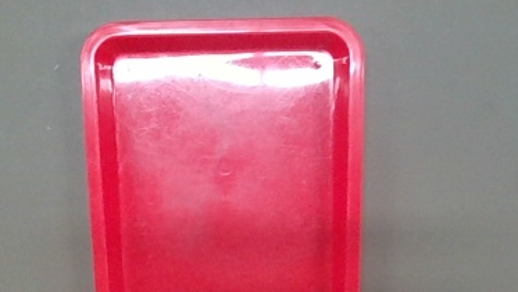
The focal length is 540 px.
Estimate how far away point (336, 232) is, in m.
0.547
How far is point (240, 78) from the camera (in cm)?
52.8
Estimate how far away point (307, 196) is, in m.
0.548
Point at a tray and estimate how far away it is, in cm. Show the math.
Location: (222, 203)
Opposite edges: (89, 192), (363, 188)
Size in the image = √((363 − 89)² + (192 − 188)²) = 274 px
Real size ≈ 26.6 cm
Distance from the camera = focal length × real size ÷ size in the image = 540 × 26.6 ÷ 274 = 52.4 cm
